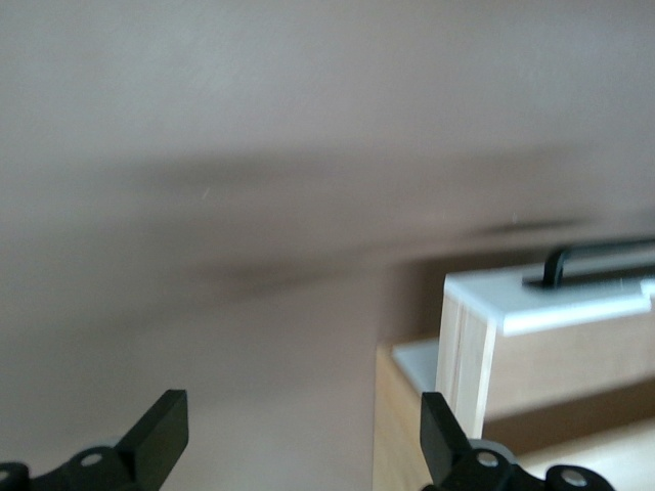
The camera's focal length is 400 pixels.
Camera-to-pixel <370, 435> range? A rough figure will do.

~54cm

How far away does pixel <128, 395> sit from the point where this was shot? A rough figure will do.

~42cm

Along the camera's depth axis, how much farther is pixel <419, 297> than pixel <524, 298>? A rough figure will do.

~17cm

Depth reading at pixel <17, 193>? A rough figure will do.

~33cm

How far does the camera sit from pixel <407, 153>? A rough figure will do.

~42cm

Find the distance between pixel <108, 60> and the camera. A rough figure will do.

~32cm

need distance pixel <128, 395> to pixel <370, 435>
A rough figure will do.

~31cm

